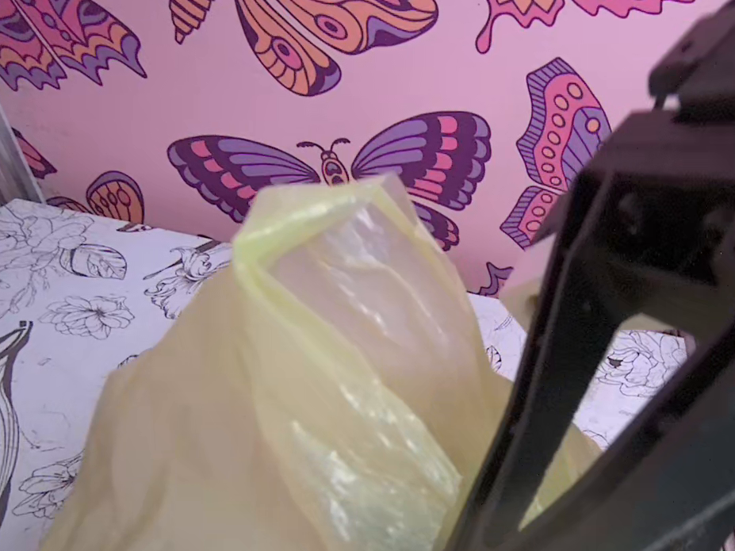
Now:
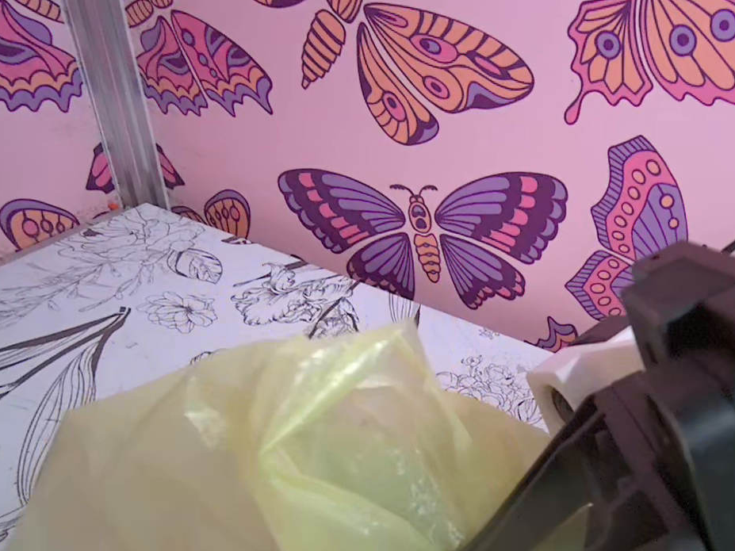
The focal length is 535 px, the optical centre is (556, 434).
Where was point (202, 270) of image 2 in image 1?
[103, 267]
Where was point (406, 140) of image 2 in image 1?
[306, 91]
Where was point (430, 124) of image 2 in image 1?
[330, 69]
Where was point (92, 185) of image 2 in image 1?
out of view
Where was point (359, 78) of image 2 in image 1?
[241, 24]
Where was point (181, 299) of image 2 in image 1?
[88, 302]
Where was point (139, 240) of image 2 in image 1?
[20, 243]
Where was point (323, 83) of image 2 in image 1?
[200, 35]
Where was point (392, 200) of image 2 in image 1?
[301, 160]
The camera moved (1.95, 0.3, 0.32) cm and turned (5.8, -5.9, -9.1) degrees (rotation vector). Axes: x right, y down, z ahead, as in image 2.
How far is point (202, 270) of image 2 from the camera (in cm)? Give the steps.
In image 1: (103, 267)
Lens distortion: small, but non-square pixels can throw off triangulation
Depth by eye: about 54.4 cm
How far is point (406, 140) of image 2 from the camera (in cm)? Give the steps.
In image 1: (306, 91)
Lens distortion: small, but non-square pixels can throw off triangulation
Depth by eye: about 53.3 cm
